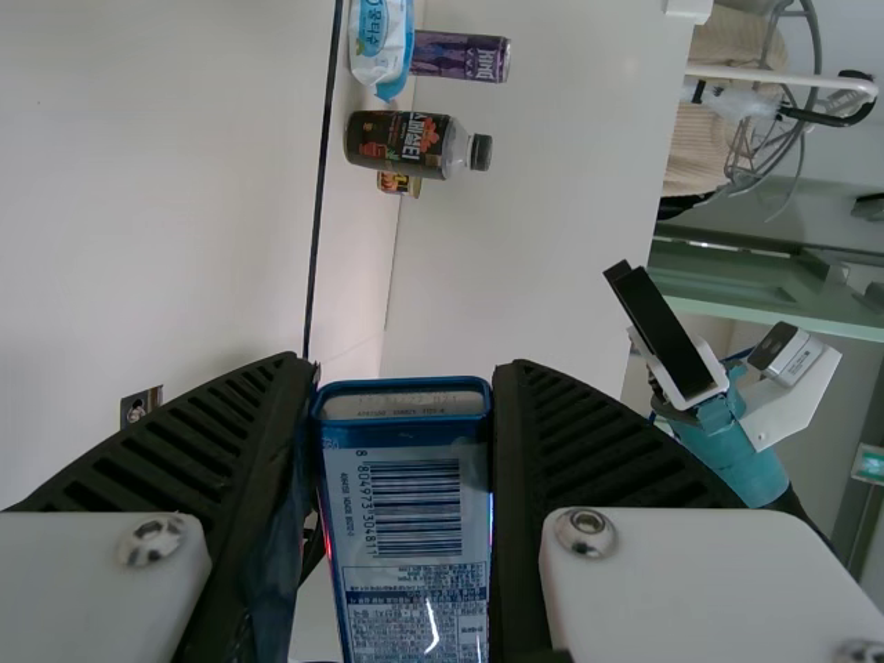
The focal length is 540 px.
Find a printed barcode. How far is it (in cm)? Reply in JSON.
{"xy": [416, 496], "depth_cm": 11.2}
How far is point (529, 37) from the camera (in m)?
0.77
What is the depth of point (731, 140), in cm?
115.6
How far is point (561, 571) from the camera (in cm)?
6.1
